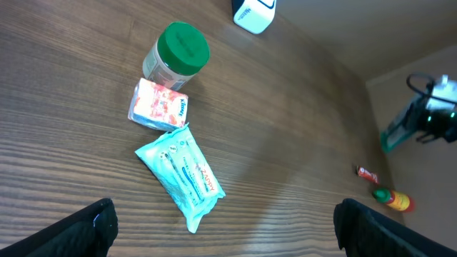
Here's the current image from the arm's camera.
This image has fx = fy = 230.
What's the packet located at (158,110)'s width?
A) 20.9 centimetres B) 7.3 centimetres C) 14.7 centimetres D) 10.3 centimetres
B
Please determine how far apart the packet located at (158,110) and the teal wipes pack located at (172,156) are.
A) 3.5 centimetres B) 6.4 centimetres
B
